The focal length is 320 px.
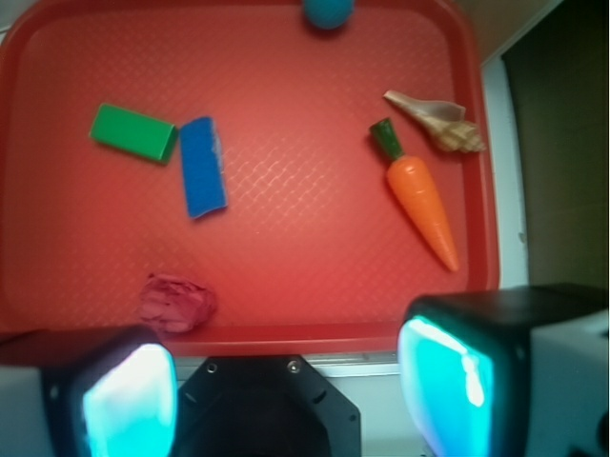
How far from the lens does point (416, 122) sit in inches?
10.00

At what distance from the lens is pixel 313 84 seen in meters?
0.252

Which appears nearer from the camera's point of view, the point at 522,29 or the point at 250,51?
the point at 522,29

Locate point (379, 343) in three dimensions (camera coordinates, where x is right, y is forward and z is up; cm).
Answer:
(6.6, 22.8, -8.1)

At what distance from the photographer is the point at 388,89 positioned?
256 mm

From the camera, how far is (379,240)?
248 mm

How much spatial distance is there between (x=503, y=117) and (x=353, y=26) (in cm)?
15.6

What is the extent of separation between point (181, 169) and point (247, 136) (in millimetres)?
58

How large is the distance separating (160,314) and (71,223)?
11.2 centimetres

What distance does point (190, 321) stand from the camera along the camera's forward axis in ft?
0.665

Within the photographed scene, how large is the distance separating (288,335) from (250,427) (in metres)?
0.065

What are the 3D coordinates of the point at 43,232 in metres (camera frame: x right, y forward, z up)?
(-0.193, 0.234, 0.000)

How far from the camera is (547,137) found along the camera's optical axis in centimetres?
23.7

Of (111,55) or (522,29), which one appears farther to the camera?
(111,55)

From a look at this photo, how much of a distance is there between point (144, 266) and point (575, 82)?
1.142 ft

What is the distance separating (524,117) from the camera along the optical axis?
25.8 centimetres

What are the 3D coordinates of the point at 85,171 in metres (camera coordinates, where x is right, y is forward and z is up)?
(-0.160, 0.238, 0.048)

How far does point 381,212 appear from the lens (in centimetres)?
24.9

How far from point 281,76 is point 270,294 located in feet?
0.571

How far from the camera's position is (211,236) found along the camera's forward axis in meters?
0.240
